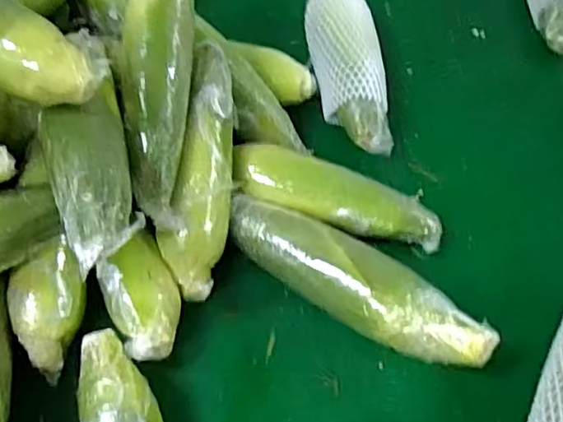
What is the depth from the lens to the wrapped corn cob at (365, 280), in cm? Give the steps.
Edges: (231, 206), (487, 361)
Physical span parallel to the image plane ≈ 26.3 cm
Span in pixels = sqrt((487 - 231)^2 + (361 - 206)^2) = 299 px
Focal length ≈ 630 px
Depth = focal length * physical span / span in pixels = 630 * 26.3 / 299 = 55.4 cm
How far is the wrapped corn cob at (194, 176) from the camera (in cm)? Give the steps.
Edges: (226, 57), (177, 284)
Physical span parallel to the image plane ≈ 20.6 cm
Span in pixels = sqrt((226 - 177)^2 + (284 - 57)^2) = 232 px
Depth = focal length * physical span / span in pixels = 630 * 20.6 / 232 = 55.9 cm
